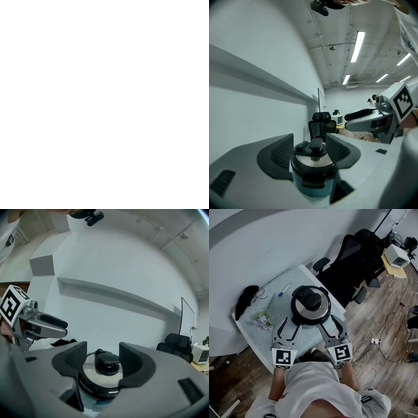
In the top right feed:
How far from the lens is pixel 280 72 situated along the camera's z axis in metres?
0.481

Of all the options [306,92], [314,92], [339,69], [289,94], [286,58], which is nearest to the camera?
[286,58]

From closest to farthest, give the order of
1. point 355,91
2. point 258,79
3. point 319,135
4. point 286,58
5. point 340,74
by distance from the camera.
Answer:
point 258,79
point 286,58
point 319,135
point 340,74
point 355,91

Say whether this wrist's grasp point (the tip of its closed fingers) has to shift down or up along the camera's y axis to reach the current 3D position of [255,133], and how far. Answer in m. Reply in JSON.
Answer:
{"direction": "down", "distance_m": 0.181}

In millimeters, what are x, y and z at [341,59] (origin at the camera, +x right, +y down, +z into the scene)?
(1300, -2025, 2275)

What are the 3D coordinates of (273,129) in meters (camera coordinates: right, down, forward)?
(-0.403, 0.259, 0.531)

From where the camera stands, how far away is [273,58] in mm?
389

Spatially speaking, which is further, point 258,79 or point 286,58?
point 286,58

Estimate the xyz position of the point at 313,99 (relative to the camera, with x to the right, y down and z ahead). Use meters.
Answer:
(0.006, -0.127, 1.518)

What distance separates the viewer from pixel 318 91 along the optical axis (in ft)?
4.739

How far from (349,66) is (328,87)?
239.2 cm

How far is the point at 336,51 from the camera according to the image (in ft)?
6.079

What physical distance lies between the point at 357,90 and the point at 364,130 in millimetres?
5796

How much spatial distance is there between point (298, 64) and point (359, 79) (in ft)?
16.817

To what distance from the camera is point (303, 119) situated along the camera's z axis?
122.1 centimetres

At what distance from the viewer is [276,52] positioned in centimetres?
40.6

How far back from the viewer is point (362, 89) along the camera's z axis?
4399mm

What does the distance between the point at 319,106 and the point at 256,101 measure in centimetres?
114.7

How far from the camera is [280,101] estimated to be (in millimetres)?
671

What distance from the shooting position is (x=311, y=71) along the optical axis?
1617 mm

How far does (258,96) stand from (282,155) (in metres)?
0.568

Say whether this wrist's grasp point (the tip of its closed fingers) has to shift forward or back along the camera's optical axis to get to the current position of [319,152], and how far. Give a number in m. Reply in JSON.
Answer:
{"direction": "forward", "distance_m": 0.120}

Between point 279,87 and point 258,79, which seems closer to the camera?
point 258,79

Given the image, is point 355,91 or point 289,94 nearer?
point 289,94

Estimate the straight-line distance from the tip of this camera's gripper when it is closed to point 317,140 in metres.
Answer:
0.211

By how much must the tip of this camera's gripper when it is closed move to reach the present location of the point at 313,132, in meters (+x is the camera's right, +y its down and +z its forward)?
(-0.003, 0.492, 1.022)

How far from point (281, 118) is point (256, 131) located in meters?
0.312
